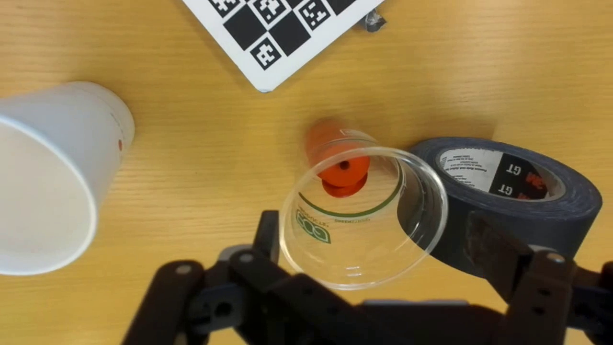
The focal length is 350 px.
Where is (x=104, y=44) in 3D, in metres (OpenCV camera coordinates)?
(-0.135, -0.086, 0.233)

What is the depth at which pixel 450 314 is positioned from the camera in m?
0.09

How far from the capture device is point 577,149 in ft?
1.04

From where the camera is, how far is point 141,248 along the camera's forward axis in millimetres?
316

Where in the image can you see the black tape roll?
[502, 225]

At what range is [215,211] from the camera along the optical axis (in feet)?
1.00

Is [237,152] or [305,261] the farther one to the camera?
[237,152]

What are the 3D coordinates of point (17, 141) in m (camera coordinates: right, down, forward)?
(-0.175, -0.020, 0.212)

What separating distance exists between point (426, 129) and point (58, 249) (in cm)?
26.3

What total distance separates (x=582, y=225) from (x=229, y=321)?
0.20 metres

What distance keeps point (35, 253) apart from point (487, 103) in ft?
1.06

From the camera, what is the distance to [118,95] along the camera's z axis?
0.817 ft

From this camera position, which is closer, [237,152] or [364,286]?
[364,286]

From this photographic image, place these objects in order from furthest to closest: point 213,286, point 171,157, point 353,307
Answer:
point 171,157 > point 213,286 > point 353,307

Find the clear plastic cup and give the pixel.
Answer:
[313, 227]

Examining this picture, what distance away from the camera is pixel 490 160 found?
0.921 ft

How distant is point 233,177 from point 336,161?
0.14 m

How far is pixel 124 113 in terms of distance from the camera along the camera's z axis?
24.4cm

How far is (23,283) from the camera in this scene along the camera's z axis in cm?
32.1
